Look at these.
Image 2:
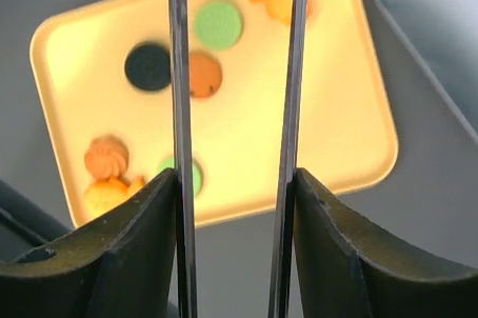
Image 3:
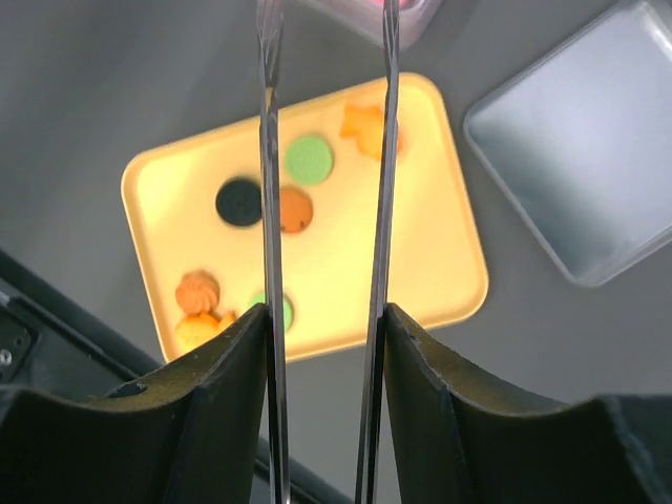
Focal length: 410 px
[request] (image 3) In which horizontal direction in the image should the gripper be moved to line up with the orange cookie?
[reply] left
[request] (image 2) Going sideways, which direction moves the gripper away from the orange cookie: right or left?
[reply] right
